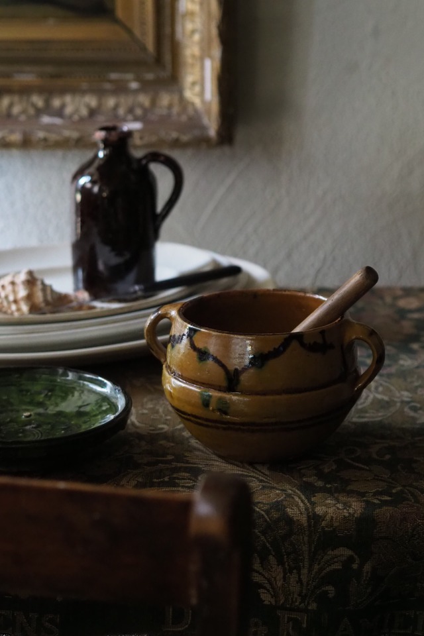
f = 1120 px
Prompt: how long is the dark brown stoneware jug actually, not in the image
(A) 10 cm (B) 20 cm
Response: B

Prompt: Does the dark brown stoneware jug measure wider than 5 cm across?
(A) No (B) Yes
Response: B

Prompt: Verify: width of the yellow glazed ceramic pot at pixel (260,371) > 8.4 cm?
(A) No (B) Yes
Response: B

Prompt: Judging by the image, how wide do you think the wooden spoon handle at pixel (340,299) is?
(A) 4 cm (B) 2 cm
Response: B

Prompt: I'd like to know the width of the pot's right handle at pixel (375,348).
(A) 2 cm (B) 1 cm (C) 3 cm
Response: C

